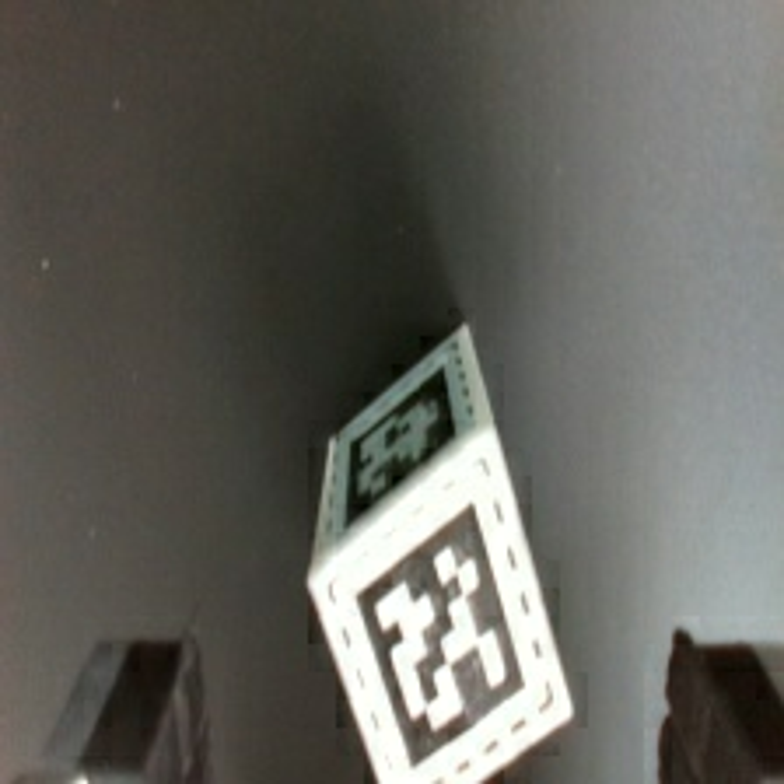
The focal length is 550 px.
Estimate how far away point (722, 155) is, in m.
0.101
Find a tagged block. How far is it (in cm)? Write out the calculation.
Location: (421, 582)
Edge pixels: (312, 597), (522, 540)
Span in the image = √((522 - 312)² + (597 - 540)²) = 218 px
Physical span ≈ 3.1 cm
Distance = focal length · physical span / span in the image = 550 · 3.1 / 218 = 7.8 cm
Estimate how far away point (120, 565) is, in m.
0.114
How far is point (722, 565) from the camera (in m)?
0.116
